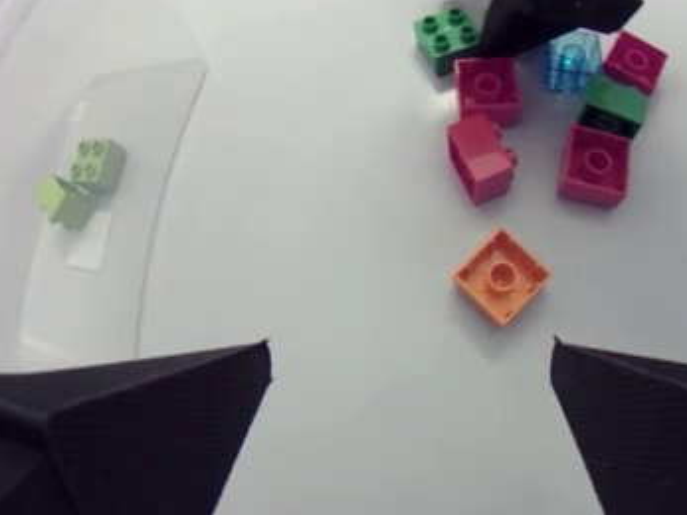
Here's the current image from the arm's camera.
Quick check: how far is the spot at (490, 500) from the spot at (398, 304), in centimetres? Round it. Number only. 11
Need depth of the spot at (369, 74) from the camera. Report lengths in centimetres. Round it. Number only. 25
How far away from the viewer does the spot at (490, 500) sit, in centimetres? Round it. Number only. 18
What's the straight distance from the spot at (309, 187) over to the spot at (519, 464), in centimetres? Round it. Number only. 18
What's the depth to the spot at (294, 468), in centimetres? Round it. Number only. 21
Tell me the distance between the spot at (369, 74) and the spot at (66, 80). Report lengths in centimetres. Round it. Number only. 17
